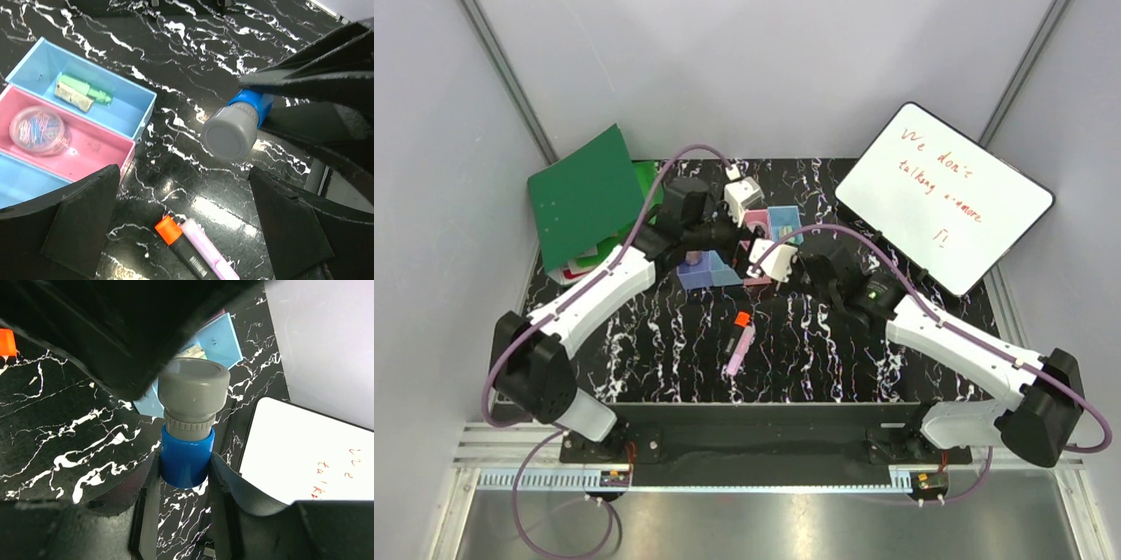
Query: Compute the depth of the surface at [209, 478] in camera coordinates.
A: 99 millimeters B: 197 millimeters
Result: A: 99 millimeters
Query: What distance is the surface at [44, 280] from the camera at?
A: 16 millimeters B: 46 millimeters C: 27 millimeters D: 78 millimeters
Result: B: 46 millimeters
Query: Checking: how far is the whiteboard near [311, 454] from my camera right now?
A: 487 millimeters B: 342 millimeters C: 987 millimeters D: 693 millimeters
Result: A: 487 millimeters
